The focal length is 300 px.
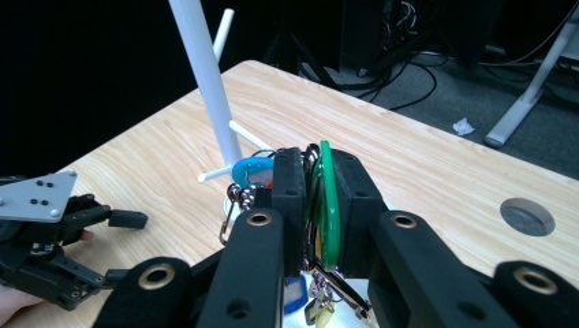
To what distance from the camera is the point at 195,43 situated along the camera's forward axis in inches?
8.23

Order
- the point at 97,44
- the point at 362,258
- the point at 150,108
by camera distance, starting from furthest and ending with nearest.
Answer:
1. the point at 150,108
2. the point at 97,44
3. the point at 362,258

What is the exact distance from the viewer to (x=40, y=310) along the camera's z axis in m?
0.310

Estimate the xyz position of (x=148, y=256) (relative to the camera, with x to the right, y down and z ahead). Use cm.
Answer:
(-16.2, 10.6, 34.0)

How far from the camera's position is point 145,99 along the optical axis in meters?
0.985

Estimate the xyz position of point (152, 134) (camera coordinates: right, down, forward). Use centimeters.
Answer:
(-22.9, -4.9, 49.5)

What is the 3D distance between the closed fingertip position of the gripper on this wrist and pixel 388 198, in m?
0.270

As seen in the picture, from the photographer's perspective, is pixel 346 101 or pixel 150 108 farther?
pixel 150 108

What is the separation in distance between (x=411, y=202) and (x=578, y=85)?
1753 millimetres

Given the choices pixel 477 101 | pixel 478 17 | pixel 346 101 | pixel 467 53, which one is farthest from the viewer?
pixel 477 101

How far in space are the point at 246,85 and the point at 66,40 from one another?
0.547 m

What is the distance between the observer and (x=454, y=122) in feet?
4.560

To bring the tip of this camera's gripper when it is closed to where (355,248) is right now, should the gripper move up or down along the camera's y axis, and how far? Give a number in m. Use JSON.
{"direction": "down", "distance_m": 0.017}

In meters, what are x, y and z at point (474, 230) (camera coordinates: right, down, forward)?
(0.199, 0.071, 0.317)

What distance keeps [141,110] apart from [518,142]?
4.939ft

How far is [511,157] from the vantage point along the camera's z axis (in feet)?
1.238

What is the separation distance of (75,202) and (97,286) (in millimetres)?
99

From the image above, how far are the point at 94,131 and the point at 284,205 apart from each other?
1010mm

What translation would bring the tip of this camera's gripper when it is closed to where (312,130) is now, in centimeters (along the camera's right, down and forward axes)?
(2.6, -5.7, 34.3)

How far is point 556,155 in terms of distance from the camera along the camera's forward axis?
120.0 centimetres

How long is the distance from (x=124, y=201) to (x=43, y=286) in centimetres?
16.9

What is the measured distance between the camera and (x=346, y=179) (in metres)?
0.086

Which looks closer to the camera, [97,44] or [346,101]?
[346,101]

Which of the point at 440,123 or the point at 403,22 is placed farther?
the point at 403,22

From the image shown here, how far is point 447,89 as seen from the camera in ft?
5.085

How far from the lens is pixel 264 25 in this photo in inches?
54.68

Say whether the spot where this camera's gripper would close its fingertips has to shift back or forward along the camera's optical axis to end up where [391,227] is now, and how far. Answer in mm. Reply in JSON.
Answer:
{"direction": "back", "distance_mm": 43}
